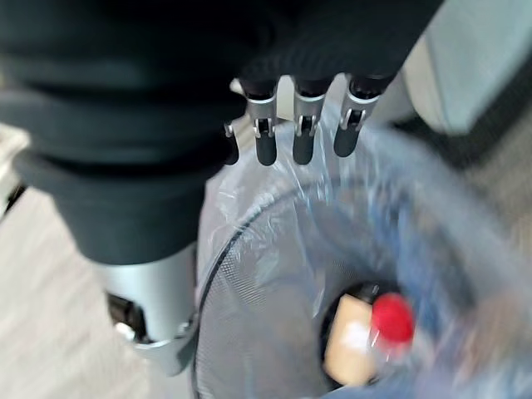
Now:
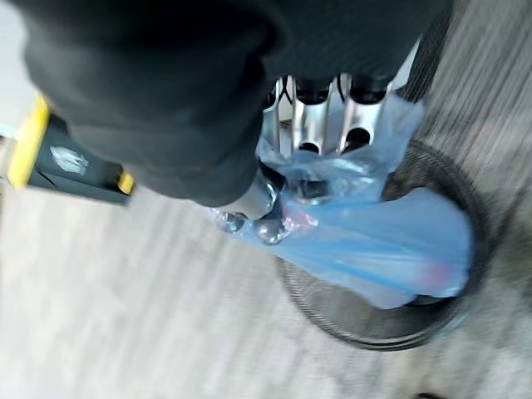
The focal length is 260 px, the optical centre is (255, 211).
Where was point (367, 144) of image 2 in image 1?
moved
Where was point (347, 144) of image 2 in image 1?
moved
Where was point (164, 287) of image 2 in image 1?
hidden
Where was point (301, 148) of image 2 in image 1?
moved
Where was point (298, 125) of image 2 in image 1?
moved
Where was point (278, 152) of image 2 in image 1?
moved
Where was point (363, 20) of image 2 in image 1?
on the gripper
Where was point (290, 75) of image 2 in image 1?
on the gripper
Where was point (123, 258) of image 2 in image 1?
hidden
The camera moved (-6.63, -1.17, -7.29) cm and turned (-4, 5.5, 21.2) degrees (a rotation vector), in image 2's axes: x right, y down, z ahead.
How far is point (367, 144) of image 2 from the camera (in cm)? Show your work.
Same point in image 1: it moved, so can't triangulate
Estimated depth ≈ 11.2 cm
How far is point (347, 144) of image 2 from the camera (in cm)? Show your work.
Same point in image 1: it moved, so can't triangulate
Estimated depth ≈ 11.5 cm
